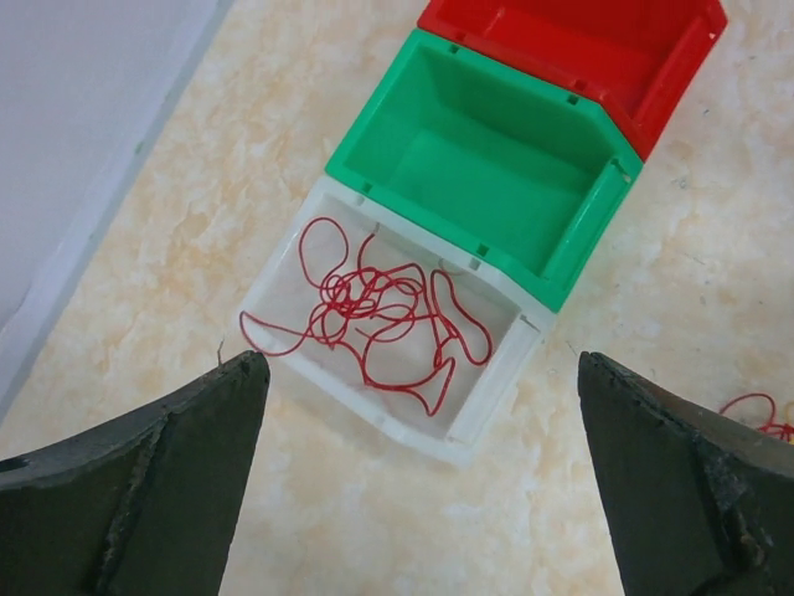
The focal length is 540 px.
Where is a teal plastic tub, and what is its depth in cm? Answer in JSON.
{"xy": [483, 152], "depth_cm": 42.3}
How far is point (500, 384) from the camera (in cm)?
35.5
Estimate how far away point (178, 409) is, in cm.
10.1
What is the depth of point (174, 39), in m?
0.505
